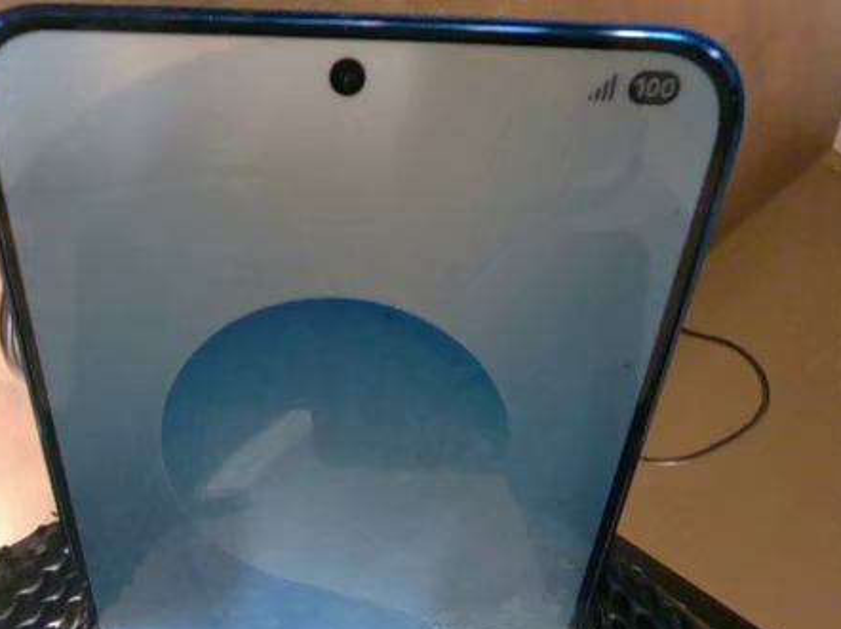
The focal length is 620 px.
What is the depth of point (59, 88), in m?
0.06
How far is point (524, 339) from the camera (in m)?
0.07
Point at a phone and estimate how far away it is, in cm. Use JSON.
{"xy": [351, 217], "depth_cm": 6.7}
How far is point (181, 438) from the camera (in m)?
0.08
